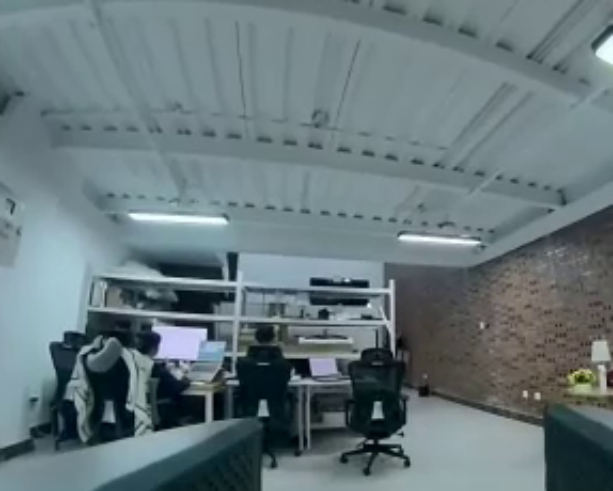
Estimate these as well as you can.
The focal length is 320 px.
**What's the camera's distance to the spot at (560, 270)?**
about 9.2 feet

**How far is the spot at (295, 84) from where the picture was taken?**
about 7.2 feet

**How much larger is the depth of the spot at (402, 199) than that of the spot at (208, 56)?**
about 5.3 feet

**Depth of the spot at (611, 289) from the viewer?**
about 6.9 feet

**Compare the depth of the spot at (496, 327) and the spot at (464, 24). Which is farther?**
the spot at (496, 327)

